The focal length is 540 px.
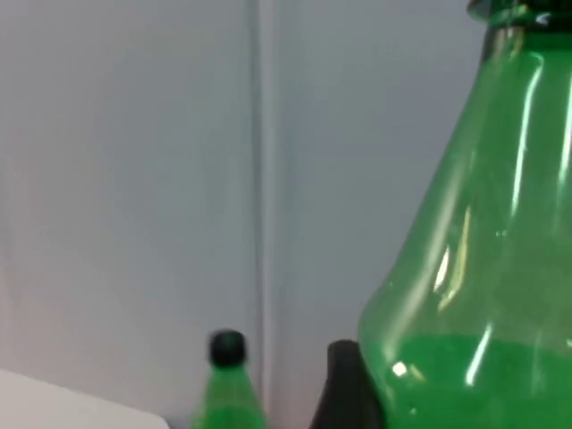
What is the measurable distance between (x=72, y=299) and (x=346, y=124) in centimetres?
41.0

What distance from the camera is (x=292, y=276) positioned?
55.8 centimetres

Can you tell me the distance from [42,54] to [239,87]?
0.723ft

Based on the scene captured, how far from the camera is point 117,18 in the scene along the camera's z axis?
52.5 centimetres

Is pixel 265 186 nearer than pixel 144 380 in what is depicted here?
Yes

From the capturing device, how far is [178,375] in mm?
659

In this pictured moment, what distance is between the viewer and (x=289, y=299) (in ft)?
1.867

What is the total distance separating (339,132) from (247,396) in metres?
0.239

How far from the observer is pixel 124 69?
541 millimetres

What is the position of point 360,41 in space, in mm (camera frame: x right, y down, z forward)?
(63, -157, 455)

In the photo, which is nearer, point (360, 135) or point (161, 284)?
point (360, 135)

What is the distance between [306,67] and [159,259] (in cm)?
27.0

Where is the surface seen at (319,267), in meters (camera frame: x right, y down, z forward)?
(0.035, 0.038, 0.543)

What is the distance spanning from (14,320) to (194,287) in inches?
11.28

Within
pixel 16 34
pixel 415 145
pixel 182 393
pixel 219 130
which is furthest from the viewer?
pixel 182 393

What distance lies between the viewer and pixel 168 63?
0.523 m

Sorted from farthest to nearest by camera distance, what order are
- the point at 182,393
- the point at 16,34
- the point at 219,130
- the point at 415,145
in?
the point at 182,393, the point at 16,34, the point at 219,130, the point at 415,145

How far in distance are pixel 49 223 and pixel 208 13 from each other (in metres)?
0.317

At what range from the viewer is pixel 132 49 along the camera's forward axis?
1.741 feet

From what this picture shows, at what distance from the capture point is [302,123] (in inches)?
19.59

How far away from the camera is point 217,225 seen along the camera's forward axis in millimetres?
567

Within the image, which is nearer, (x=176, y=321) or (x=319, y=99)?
(x=319, y=99)

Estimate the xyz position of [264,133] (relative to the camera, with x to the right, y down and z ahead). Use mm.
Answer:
(-19, -91, 514)
